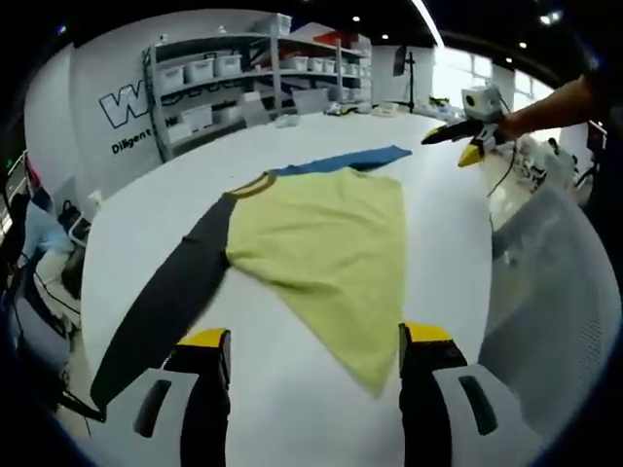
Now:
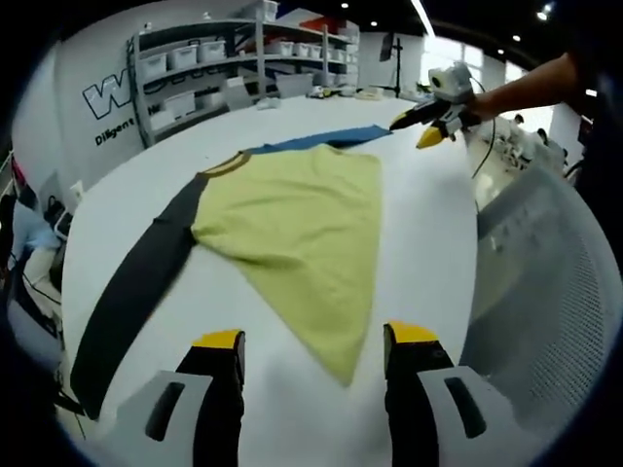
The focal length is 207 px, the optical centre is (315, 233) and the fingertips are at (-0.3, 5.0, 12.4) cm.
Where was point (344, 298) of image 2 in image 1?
[375, 320]
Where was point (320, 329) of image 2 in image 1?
[354, 349]
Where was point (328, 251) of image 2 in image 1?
[360, 278]
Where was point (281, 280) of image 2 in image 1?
[319, 306]
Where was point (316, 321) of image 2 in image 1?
[351, 342]
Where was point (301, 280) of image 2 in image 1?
[337, 306]
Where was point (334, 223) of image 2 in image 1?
[362, 249]
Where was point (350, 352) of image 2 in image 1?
[382, 369]
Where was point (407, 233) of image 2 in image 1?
[429, 256]
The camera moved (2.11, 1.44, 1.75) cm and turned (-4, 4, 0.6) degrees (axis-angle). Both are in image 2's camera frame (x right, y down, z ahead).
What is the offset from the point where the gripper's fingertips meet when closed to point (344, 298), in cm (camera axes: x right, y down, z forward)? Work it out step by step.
Same point in image 1: (375, 320)
Lens distortion: too large to triangulate
Estimated depth: about 18.0 cm
Right of the camera: about 2.6 cm
Down from the camera: about 5.9 cm
Offset = (right, down, depth) - fingertips = (2.6, 5.9, 18.0) - (-0.3, 5.0, 12.4) = (2.9, 0.9, 5.6) cm
Would the fingertips close on that exact spot? no
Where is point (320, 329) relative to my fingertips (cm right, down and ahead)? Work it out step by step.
Same point in image 1: (354, 349)
Lens distortion: too large to triangulate
Estimated depth: about 15.9 cm
Right of the camera: about 0.4 cm
Down from the camera: about 8.0 cm
Offset = (right, down, depth) - fingertips = (0.4, 8.0, 15.9) - (-0.3, 5.0, 12.4) = (0.7, 3.0, 3.5) cm
Would the fingertips close on that exact spot? no
